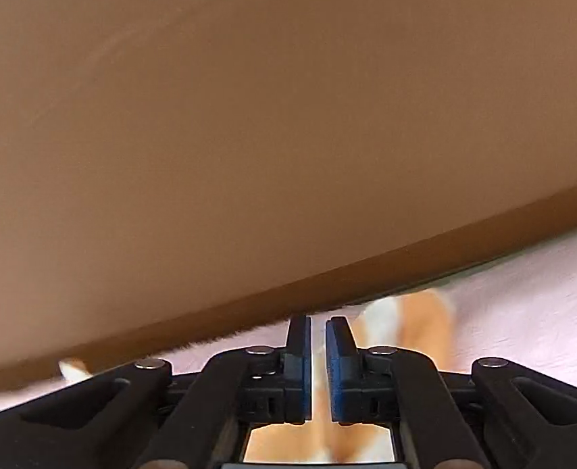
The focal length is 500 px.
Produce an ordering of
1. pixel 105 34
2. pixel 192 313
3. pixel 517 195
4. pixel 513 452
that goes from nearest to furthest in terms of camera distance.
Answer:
pixel 513 452 → pixel 105 34 → pixel 517 195 → pixel 192 313

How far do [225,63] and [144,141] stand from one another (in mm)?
44

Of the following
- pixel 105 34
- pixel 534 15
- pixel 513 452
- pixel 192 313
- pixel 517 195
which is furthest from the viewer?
pixel 192 313

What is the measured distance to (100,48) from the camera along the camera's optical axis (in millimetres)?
149

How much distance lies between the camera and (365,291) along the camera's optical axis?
0.703 feet

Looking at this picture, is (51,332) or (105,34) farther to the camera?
(51,332)

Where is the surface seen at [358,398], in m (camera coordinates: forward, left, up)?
(0.085, -0.012, -0.029)

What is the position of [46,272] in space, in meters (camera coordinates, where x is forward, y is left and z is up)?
(0.234, 0.123, -0.020)

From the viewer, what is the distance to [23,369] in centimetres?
32.0

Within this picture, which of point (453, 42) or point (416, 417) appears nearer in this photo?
point (416, 417)

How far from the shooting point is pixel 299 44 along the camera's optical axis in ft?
0.462

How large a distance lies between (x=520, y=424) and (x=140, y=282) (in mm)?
194

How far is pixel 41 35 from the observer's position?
0.482 ft

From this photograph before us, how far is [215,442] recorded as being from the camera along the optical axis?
63 mm

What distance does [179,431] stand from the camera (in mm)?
65

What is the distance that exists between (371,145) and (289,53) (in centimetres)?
4.2

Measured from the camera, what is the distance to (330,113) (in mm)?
156

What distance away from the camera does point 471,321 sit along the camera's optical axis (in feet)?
0.592

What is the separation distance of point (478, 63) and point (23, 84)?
157 mm

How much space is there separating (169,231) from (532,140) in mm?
142

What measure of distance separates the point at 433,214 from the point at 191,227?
0.308 feet

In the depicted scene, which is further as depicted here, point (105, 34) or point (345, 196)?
point (345, 196)

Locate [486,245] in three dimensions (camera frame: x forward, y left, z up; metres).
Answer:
(0.188, -0.078, -0.005)
